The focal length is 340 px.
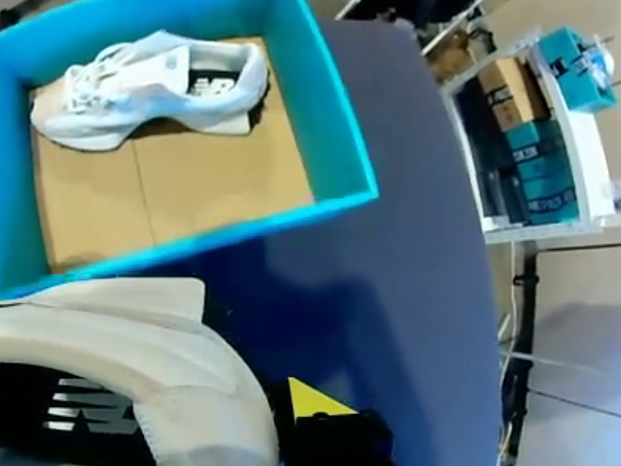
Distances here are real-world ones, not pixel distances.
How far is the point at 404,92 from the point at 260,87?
0.980 feet

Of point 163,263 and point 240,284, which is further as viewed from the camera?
point 240,284

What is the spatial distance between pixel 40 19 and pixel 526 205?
159.8 cm

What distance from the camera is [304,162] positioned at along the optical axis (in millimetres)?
434

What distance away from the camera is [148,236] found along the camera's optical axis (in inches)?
14.23

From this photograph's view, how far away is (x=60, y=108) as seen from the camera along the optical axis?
0.271 metres

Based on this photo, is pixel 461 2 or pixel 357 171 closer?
pixel 357 171

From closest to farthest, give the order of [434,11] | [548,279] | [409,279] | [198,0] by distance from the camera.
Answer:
1. [198,0]
2. [409,279]
3. [434,11]
4. [548,279]

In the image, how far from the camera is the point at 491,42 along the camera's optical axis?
1.825 metres

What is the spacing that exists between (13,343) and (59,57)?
41.3 cm

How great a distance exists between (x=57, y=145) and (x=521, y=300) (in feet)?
7.083

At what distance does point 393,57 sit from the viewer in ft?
1.744

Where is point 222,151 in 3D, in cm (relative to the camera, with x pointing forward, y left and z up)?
(40.4, 10.9, 10.5)

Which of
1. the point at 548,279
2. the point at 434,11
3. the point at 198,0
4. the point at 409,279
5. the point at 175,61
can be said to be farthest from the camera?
the point at 548,279

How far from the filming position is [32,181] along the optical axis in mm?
308

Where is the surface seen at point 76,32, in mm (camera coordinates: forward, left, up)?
(267, 260, 247)

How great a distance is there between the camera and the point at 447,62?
1468mm

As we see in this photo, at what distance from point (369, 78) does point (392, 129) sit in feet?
0.307

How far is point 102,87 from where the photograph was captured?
283 mm

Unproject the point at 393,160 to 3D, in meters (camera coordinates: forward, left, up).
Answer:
(0.498, -0.130, 0.111)

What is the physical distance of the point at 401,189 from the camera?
19.58 inches

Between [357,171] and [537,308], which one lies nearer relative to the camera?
[357,171]

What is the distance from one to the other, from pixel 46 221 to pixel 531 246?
2.139 meters
